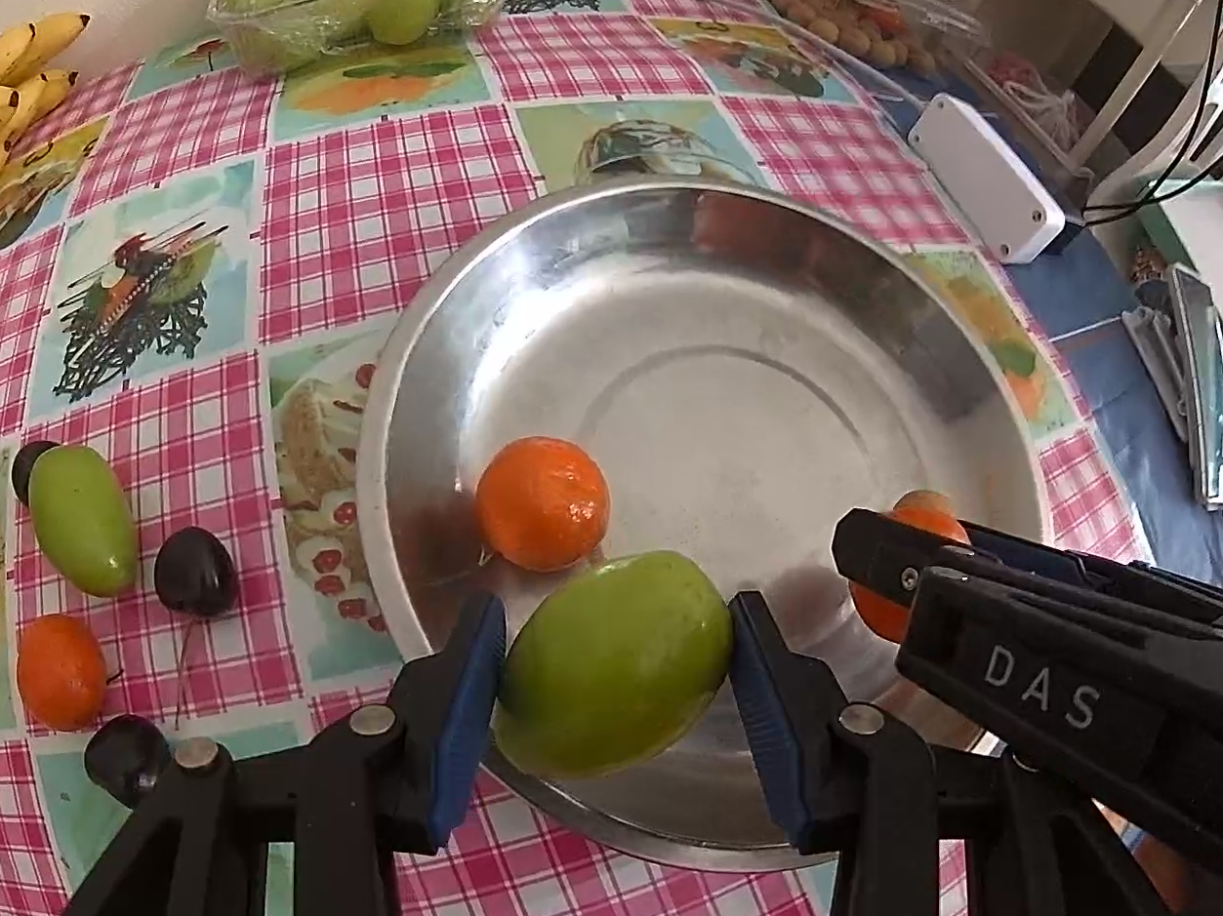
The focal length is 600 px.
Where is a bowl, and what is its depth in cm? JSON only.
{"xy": [755, 371], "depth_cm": 22.0}
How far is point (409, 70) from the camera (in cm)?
26.9
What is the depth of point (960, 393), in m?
0.211
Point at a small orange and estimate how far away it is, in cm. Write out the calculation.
Location: (544, 503)
Opposite edges: (542, 437), (542, 571)
Span in the image = 571 - 437 = 134 px
Physical span ~ 3.6 cm
Depth = focal length * physical span / span in the image = 600 * 3.6 / 134 = 16.1 cm
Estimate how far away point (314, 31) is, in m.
0.239
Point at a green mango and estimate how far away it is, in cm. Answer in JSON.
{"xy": [620, 661], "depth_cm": 10.0}
